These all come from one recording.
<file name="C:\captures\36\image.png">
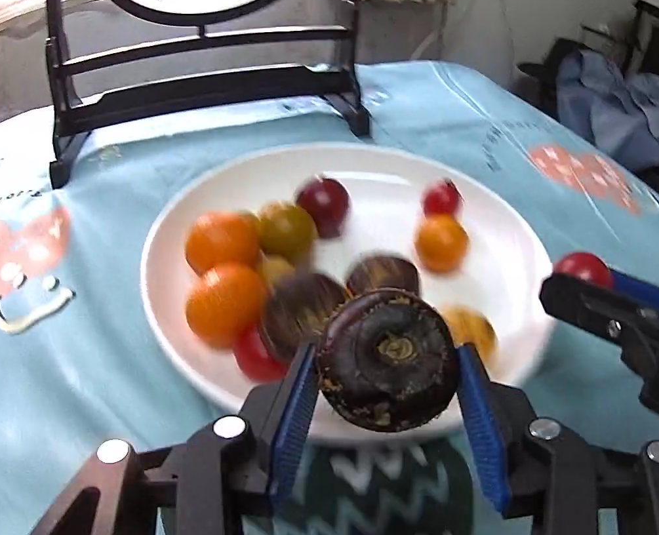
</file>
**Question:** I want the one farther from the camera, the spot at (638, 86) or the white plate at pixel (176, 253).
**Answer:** Farther: the spot at (638, 86)

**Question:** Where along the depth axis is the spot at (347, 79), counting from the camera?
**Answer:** It's 43.5 cm away.

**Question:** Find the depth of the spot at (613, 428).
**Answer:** Close to 17.3 cm.

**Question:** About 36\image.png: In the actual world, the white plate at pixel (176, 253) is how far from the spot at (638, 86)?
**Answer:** approx 135.0 cm

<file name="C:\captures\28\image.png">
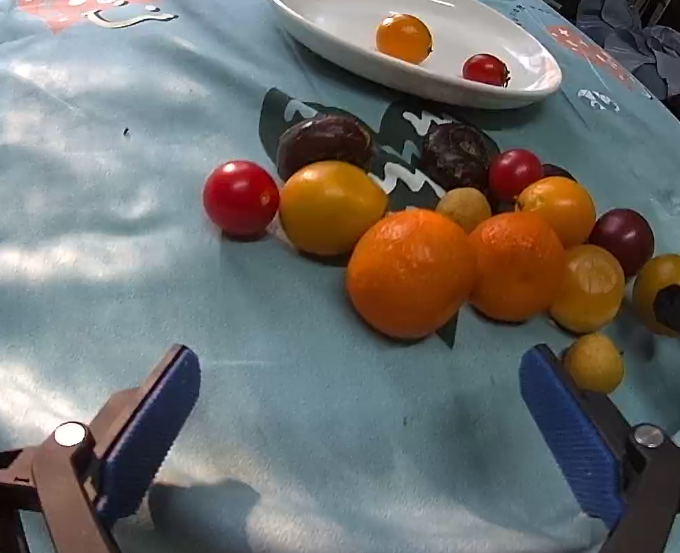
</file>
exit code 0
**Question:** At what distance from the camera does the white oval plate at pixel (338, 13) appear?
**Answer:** The camera is 31.0 cm from the white oval plate at pixel (338, 13).

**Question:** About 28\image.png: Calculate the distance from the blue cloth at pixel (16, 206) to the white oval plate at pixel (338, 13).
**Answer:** My estimate is 29.2 cm.

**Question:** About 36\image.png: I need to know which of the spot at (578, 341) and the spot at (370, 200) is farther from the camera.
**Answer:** The farther one is the spot at (370, 200).

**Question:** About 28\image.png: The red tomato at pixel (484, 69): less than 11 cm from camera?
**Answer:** No.

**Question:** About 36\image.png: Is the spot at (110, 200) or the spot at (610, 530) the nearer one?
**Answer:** The spot at (610, 530) is nearer.

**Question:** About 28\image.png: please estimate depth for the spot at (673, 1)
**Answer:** Maybe 91.9 cm.

